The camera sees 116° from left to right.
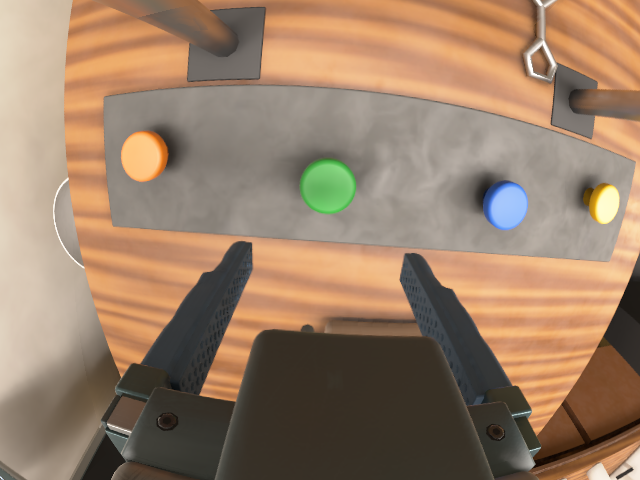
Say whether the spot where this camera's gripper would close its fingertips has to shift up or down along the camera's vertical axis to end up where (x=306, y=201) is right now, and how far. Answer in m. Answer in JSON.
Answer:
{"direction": "up", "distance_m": 0.041}

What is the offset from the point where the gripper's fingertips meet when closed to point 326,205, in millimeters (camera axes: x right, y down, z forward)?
(1, -38, 75)

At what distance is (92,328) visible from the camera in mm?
1158

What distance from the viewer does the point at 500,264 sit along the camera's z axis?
0.308 m

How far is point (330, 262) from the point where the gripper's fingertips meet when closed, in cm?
14.2

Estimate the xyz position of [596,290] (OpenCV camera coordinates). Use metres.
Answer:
(0.393, 0.072, 0.322)

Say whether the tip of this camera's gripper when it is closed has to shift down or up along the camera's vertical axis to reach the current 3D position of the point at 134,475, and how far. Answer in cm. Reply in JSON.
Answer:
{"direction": "down", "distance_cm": 2.9}

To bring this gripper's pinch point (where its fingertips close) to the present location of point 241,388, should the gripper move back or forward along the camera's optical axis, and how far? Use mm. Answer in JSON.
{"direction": "back", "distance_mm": 130}

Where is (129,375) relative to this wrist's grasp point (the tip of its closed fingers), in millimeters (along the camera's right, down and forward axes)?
(-54, 24, -101)

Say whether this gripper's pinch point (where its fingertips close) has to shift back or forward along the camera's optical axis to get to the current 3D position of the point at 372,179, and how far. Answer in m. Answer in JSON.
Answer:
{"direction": "forward", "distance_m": 0.102}

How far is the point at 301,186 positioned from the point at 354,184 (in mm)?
41

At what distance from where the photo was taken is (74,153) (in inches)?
10.55

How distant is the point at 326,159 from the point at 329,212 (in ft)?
0.136

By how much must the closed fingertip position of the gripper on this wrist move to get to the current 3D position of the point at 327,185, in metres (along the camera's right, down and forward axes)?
(0.001, -0.053, 0.069)

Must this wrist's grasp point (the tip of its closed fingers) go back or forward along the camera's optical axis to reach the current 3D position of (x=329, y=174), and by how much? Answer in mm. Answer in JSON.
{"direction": "forward", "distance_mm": 66}

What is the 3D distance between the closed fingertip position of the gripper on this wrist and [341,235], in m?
0.124

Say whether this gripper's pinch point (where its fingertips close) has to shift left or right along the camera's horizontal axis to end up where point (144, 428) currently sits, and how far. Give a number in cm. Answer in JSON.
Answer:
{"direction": "left", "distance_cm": 3.8}

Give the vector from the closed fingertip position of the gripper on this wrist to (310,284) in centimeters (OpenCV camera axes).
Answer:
(-1.4, 3.4, 15.2)

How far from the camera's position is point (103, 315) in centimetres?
34.8

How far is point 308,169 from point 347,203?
0.040 meters
